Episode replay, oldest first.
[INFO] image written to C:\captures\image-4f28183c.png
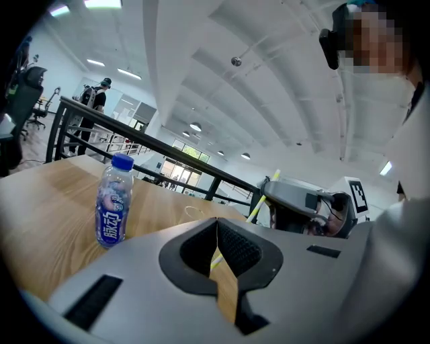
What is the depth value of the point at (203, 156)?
716 cm
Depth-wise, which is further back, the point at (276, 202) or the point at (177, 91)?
the point at (177, 91)
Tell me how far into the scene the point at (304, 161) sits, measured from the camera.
415 cm
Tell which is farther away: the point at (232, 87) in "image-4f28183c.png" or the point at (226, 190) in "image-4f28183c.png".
the point at (226, 190) in "image-4f28183c.png"
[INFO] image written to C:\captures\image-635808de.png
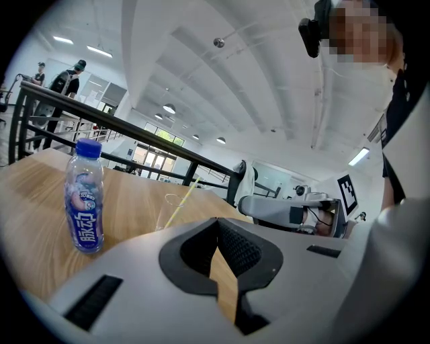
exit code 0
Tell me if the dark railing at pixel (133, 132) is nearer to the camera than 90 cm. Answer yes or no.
yes
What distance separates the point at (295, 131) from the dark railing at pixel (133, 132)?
521 cm
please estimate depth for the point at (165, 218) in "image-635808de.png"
24 cm
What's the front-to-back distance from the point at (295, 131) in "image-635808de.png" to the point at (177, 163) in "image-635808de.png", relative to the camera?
301 cm
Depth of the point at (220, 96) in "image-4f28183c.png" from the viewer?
356 cm
